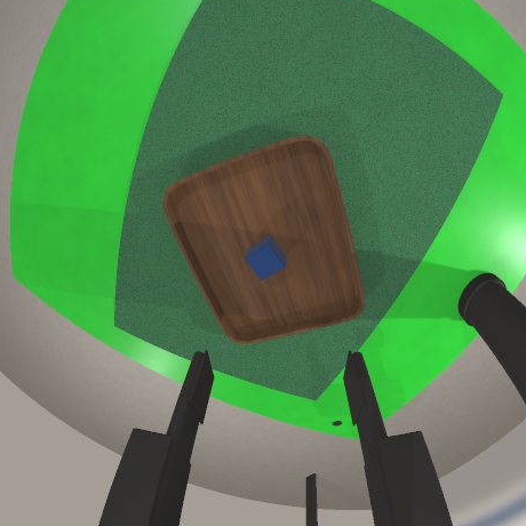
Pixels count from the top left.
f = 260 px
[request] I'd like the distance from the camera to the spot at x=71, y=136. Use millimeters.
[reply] 252
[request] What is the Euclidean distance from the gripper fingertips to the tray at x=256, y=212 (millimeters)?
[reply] 211
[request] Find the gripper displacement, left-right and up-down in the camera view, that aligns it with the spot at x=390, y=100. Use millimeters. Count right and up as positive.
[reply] [121, 162]
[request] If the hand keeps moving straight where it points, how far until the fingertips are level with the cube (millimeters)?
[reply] 174
